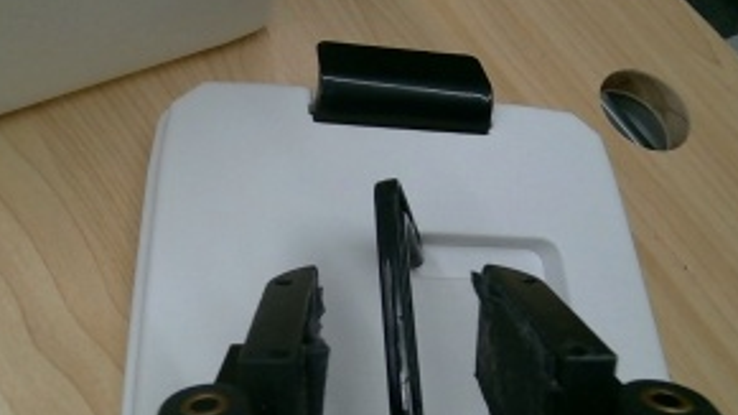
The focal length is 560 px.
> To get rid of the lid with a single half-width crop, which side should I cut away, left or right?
left
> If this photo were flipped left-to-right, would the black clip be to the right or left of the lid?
left
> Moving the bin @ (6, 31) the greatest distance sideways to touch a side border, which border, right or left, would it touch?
right
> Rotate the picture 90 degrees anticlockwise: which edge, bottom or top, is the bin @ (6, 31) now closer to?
bottom
